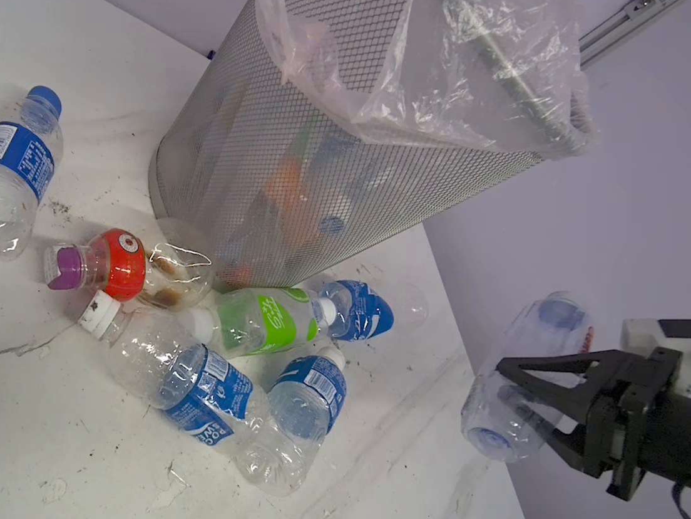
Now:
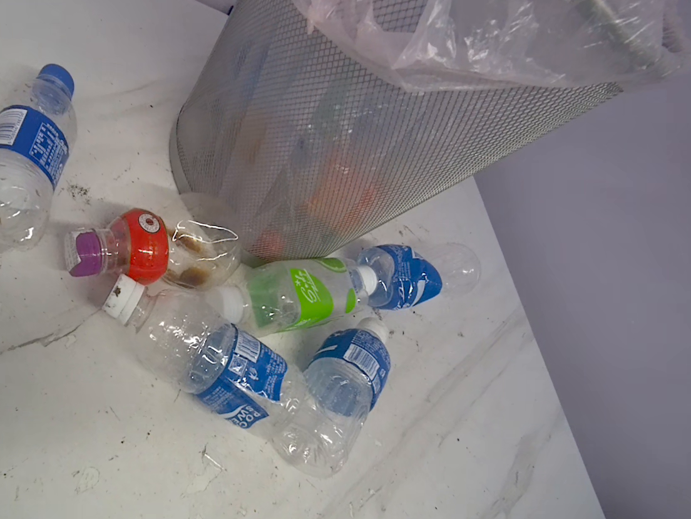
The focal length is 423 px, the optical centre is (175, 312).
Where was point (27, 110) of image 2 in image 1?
[17, 127]
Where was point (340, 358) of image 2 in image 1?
[301, 382]
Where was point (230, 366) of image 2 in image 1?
[199, 383]
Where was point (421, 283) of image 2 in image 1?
[375, 318]
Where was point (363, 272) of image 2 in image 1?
[324, 304]
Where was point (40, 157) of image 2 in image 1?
[27, 172]
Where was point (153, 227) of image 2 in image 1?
[132, 247]
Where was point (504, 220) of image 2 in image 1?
[448, 266]
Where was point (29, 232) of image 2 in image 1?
[12, 244]
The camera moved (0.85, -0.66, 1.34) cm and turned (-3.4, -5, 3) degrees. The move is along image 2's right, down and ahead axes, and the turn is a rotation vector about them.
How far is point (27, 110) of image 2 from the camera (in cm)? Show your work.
Same point in image 1: (17, 127)
Lens distortion: small, but non-square pixels can throw off triangulation
Depth by eye ≈ 30.2 cm
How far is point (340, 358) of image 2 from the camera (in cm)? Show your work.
Same point in image 1: (301, 382)
Lens distortion: small
Corrected for the turn = (301, 382) rotated by (3.4, 5, -3) degrees = (344, 350)
Disparity in y = 350 − 358 = -8 px, too small to triangulate
Depth by eye ≈ 35.9 cm
